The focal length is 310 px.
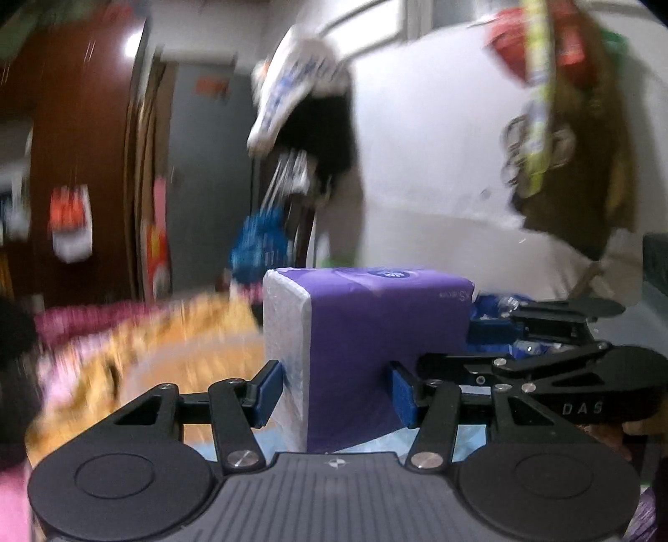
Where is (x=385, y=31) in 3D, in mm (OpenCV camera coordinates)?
(222, -1123, 954)

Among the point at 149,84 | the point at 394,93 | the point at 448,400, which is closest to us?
the point at 448,400

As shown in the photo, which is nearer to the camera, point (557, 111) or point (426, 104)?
point (557, 111)

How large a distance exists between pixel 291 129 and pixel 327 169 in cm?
27.1

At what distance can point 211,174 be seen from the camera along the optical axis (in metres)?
2.305

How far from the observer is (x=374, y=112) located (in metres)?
1.127

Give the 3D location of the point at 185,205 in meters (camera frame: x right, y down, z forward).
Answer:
(-1.216, -0.740, 2.273)

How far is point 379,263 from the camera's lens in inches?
48.77

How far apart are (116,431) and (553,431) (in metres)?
0.112

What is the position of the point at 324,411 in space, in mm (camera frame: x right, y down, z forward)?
(-4, 54, 137)

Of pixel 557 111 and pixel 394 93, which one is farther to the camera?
pixel 394 93

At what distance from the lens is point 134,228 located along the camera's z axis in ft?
6.616

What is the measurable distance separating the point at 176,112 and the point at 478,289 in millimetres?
2445

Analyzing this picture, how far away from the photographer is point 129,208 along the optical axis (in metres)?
1.872

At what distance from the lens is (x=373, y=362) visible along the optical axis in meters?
0.143

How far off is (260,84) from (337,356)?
1.540 meters

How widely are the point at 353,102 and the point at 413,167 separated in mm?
518

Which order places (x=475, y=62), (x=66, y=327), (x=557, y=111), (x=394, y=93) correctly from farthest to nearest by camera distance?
(x=394, y=93) → (x=66, y=327) → (x=475, y=62) → (x=557, y=111)

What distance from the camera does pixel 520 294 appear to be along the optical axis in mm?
740

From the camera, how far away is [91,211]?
161.8 cm

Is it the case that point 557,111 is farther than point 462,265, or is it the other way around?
point 462,265

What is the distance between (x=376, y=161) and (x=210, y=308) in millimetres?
876

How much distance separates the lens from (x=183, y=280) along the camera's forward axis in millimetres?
2451
